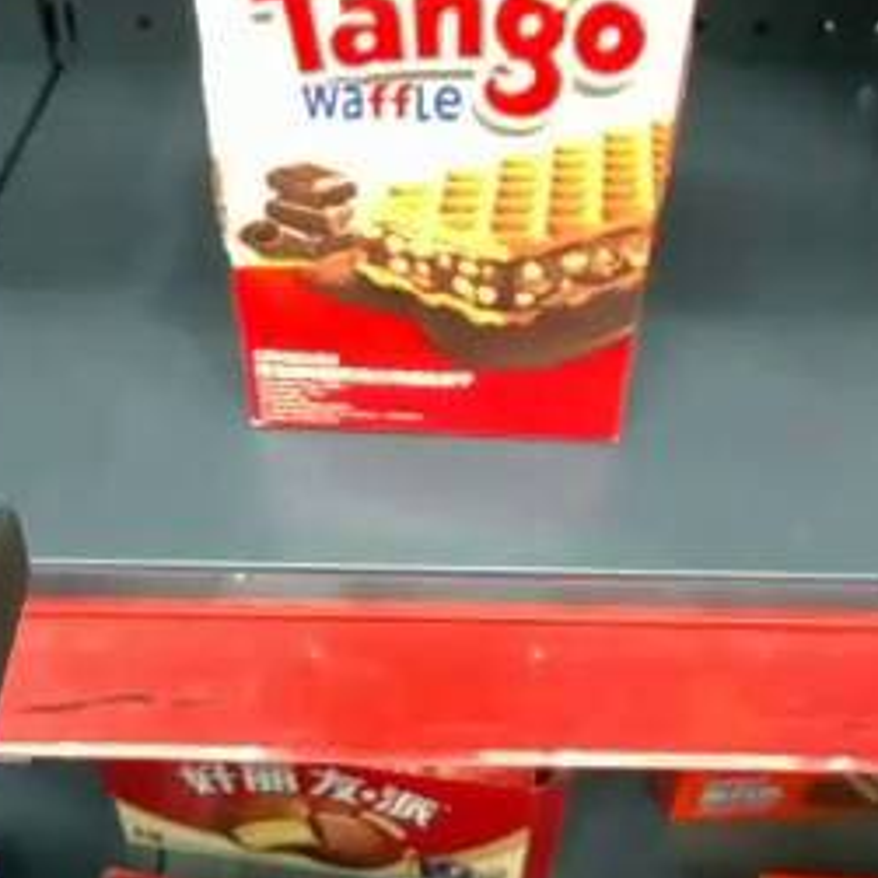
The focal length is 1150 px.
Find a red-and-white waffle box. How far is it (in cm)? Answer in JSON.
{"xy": [439, 827], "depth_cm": 64.9}
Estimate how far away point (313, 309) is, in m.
0.30
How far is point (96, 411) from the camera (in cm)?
33.1
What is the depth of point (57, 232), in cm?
39.4
